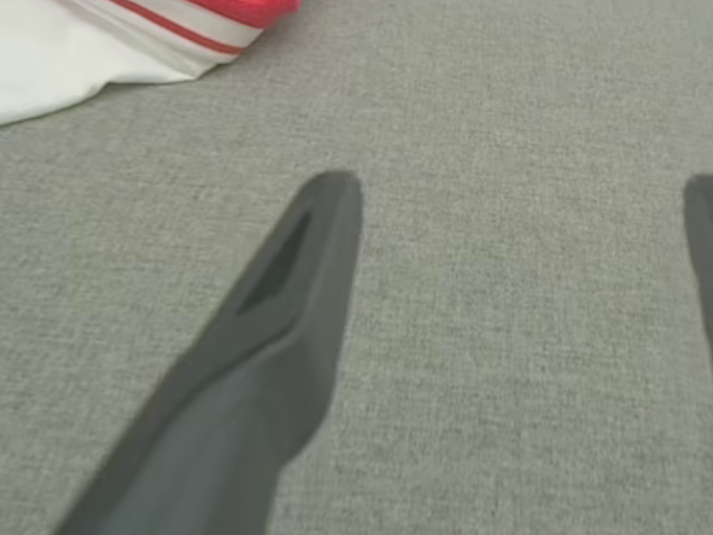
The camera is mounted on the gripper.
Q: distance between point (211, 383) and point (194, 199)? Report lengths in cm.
20.0 cm
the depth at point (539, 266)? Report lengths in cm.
25.0 cm
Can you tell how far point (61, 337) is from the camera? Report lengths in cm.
23.9 cm
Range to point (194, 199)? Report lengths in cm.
27.3 cm
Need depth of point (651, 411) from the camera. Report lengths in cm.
21.6 cm
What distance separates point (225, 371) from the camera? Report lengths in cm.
7.9 cm
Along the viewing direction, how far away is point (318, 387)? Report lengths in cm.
8.8 cm
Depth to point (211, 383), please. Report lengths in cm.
7.9 cm
